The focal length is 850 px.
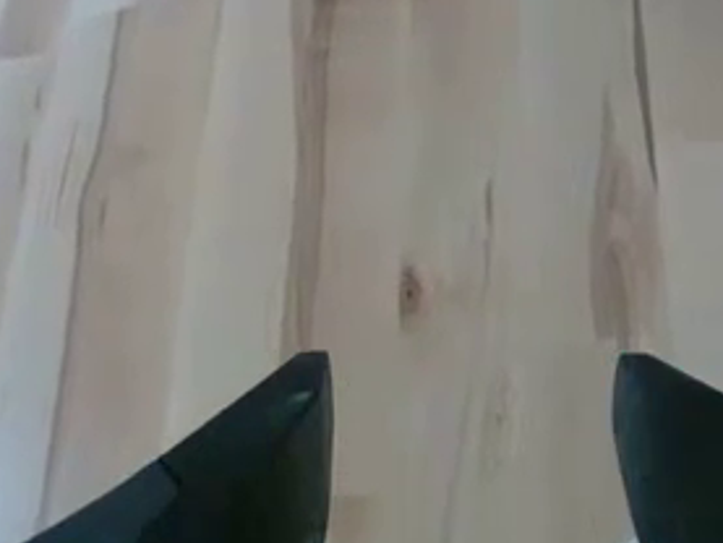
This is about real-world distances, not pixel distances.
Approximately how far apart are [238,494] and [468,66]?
26.5 cm

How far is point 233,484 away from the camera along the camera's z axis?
0.233 feet

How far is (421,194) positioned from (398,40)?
0.069 metres

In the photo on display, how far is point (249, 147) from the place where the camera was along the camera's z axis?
337mm

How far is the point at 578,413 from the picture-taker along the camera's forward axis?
9.96 inches

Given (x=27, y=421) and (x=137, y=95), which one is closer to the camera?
(x=27, y=421)

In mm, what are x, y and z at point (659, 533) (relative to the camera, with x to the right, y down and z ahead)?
(32, 28, 90)

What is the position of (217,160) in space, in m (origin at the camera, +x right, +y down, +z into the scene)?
(-0.057, -0.045, 0.341)

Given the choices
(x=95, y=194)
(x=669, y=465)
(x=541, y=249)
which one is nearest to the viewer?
(x=669, y=465)

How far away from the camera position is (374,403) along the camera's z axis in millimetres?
280

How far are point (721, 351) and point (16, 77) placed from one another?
0.335 meters

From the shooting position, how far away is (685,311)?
251 millimetres

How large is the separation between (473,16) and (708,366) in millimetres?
157

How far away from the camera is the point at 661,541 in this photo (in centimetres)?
9.1

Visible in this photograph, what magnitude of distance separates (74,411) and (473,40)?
20.5cm

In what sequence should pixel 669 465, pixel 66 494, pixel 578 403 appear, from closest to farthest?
pixel 669 465 < pixel 578 403 < pixel 66 494

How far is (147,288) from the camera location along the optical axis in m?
0.332

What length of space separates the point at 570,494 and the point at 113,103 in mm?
255

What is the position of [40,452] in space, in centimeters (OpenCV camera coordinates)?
(-12.0, 6.8, 32.4)

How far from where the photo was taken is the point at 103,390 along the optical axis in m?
0.323

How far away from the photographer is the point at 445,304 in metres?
0.282

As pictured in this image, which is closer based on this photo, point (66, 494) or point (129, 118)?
point (66, 494)
